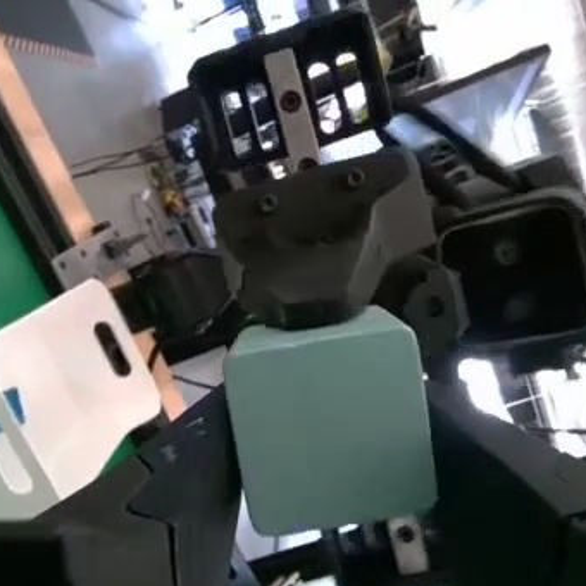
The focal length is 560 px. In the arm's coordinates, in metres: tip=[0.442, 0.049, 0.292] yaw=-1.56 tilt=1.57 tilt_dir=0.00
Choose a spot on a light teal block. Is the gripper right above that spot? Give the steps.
Light teal block: pixel (326, 423)
Spot straight below the gripper: left of the picture
Offset right in the picture ≈ -0.008 m, ignoring height (the point only appears right of the landing spot because of the viewpoint)
Offset up in the picture ≈ -0.018 m
Picture right, in the arm's axes = (cos(yaw), sin(yaw)) = (cos(-1.56), sin(-1.56)) = (0.011, -1.000)
Picture up, in the arm's axes = (-sin(yaw), cos(yaw)) = (1.000, 0.011)
Move = offset right × picture right + offset up × picture up = -0.008 × (0.011, -1.000) + (-0.018) × (1.000, 0.011) = (-0.018, 0.008) m
New position = tip + move = (0.442, 0.049) + (-0.018, 0.008) = (0.424, 0.057) m
Distance to move = √((-0.018)² + 0.008²) = 0.01970 m
Lined up (within 0.02 m)? 0.01970 < 0.02, so yes
